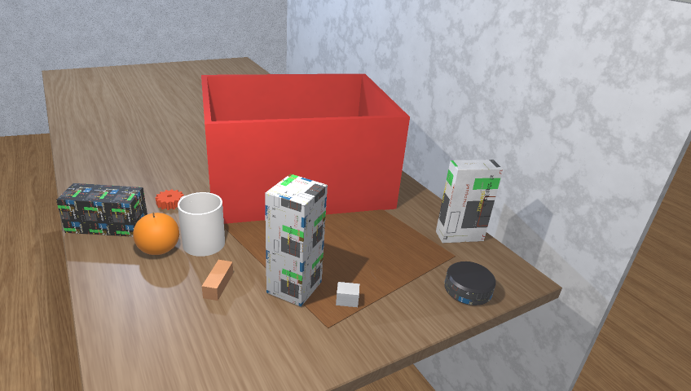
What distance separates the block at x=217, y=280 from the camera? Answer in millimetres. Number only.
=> 787
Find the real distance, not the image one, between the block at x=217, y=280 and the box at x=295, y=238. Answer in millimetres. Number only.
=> 169
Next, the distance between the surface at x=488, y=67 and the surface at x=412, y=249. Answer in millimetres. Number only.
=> 528
